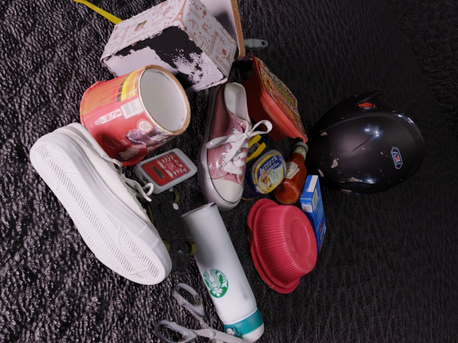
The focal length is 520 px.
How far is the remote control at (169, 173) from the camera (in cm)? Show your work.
Opposite edges: (141, 181), (188, 158)
Actual size across the line of sight ≈ 8.2 cm
Size in the image = √((188 - 141)² + (181 - 158)²) = 52 px
Distance = focal length × actual size / size in the image = 520 × 8.2 / 52 = 82.0 cm
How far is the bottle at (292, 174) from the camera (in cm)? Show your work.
Opposite edges: (307, 145), (281, 204)
Actual size across the line of sight ≈ 14.3 cm
Size in the image = √((307 - 281)² + (204 - 145)²) = 64 px
Distance = focal length × actual size / size in the image = 520 × 14.3 / 64 = 116.2 cm
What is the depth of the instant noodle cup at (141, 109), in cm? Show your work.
Opposite edges: (93, 138), (178, 81)
Actual size across the line of sight ≈ 15.1 cm
Size in the image = √((178 - 93)² + (138 - 81)²) = 102 px
Distance = focal length × actual size / size in the image = 520 × 15.1 / 102 = 77.0 cm
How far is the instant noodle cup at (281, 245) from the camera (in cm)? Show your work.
Opposite edges: (281, 204), (281, 293)
Actual size across the line of sight ≈ 17.6 cm
Size in the image = 293 - 204 = 89 px
Distance = focal length × actual size / size in the image = 520 × 17.6 / 89 = 102.8 cm
